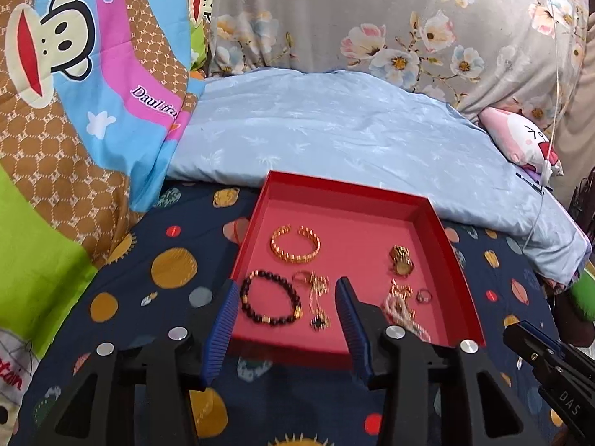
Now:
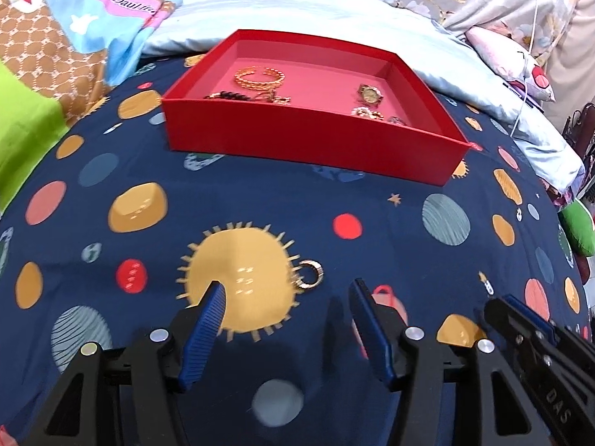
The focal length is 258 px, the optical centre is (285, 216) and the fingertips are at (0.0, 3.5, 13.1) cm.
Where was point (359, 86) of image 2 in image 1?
[391, 249]
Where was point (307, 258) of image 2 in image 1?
out of view
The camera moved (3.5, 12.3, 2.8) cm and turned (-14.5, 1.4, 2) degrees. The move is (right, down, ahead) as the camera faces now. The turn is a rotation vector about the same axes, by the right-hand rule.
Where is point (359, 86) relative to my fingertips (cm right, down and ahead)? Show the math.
In image 1: (391, 249)
Lens distortion: too large to triangulate
Depth by eye ≈ 27.7 cm
Right of the camera ≈ 9.0 cm
Down from the camera ≈ -15.8 cm
From the fingertips = (right, down, depth) - fingertips = (9.0, -15.8, 27.7) - (0.0, 3.5, 13.1) = (9.0, -19.3, 14.6) cm
Between the fingers? no
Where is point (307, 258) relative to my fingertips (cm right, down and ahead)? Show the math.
In image 1: out of view, so can't triangulate
Depth by eye ≈ 15.2 cm
Right of the camera = (x - centre x) × depth / focal length = (307 - 285) × 15.2 / 258 = 1.3 cm
Down from the camera = (y - centre y) × depth / focal length = (258 - 216) × 15.2 / 258 = 2.5 cm
From the fingertips = (right, down, depth) - fingertips = (1.3, 2.5, 15.2) - (0.0, 3.5, 13.1) = (1.3, -1.0, 2.1) cm
Between the fingers? no
